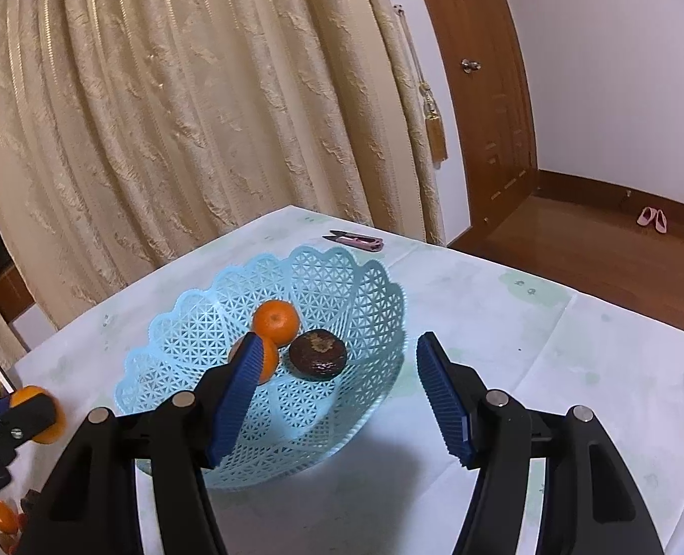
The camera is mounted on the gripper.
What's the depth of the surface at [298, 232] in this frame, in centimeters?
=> 44.8 centimeters.
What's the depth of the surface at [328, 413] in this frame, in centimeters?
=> 18.6 centimeters.
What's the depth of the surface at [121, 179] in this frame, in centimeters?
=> 47.5 centimeters.
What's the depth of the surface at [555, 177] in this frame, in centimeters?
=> 176.7 centimeters.
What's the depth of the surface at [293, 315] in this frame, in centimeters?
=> 23.8 centimeters.
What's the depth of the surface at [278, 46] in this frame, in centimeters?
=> 60.4 centimeters.
